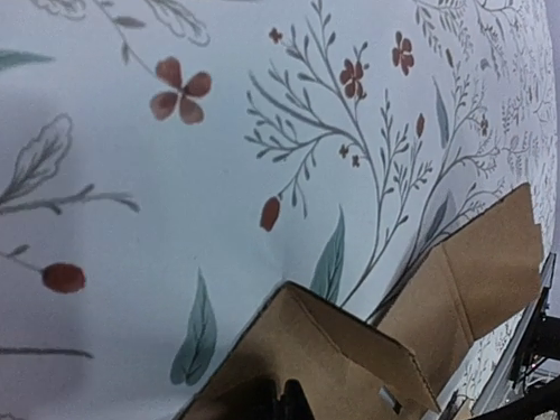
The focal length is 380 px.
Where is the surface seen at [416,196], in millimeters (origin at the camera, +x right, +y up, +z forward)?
(53, 5, 144)

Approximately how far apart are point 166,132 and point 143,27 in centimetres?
2.1

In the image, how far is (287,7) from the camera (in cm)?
8.8

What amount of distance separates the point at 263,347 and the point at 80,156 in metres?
0.06

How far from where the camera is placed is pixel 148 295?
0.236 feet

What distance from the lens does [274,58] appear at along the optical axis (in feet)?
0.29

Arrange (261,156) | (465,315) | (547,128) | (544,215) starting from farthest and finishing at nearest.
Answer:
(544,215)
(547,128)
(465,315)
(261,156)

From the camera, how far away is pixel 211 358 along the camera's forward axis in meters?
0.08

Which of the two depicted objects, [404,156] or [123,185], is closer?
[123,185]

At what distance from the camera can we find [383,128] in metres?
0.12

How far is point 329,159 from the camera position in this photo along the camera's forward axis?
0.10 meters

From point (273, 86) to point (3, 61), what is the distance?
0.197ft

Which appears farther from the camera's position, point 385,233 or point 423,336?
point 423,336

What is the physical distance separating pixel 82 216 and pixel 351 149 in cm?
7.8

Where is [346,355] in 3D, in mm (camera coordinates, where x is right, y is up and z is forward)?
(21, -46, 115)

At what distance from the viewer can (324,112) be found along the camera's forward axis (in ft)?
0.33

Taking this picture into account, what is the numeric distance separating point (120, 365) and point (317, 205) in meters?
0.06

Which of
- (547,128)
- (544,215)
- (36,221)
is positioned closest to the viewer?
(36,221)

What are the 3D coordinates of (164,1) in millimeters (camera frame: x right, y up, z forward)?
(-23, 42, 66)

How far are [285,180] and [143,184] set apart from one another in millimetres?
37

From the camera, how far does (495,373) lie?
0.36 metres

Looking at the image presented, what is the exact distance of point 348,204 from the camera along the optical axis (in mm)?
113

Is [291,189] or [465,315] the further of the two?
[465,315]
